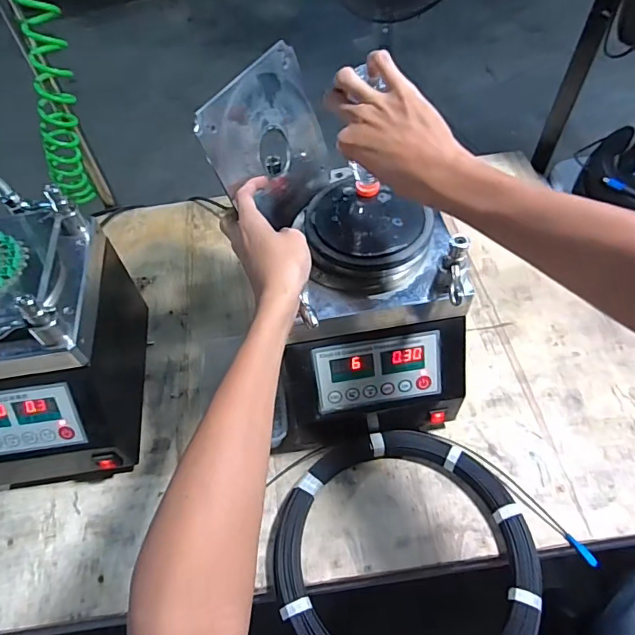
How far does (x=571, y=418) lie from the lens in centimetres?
67.4

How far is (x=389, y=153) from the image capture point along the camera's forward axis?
0.42 m

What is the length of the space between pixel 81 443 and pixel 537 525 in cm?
59.2

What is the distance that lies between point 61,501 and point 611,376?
0.83m

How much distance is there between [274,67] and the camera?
0.52 meters

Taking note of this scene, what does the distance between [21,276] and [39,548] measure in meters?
0.37

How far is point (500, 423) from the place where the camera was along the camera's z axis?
0.67 meters

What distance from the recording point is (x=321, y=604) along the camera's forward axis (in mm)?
1122

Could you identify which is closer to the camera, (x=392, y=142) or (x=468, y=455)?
(x=392, y=142)

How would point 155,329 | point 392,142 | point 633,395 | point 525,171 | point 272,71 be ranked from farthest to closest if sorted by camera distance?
point 525,171
point 155,329
point 633,395
point 272,71
point 392,142

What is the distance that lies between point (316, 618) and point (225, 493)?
322mm

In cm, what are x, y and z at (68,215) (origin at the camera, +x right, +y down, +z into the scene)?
(-31.6, -12.8, 58.8)

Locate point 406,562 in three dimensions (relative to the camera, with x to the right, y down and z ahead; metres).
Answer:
(0.112, 0.308, 0.573)

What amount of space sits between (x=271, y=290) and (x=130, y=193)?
199.2cm

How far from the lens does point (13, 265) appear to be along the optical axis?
52.6cm

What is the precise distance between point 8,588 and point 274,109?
683 mm

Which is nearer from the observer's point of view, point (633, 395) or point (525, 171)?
point (633, 395)

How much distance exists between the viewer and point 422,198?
412 millimetres

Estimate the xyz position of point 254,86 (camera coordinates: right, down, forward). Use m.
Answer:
(-0.067, -0.244, 0.505)

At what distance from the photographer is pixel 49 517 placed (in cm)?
63.0

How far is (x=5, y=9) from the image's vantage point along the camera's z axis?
0.68m

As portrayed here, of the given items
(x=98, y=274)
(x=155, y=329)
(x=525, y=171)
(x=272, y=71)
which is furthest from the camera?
(x=525, y=171)
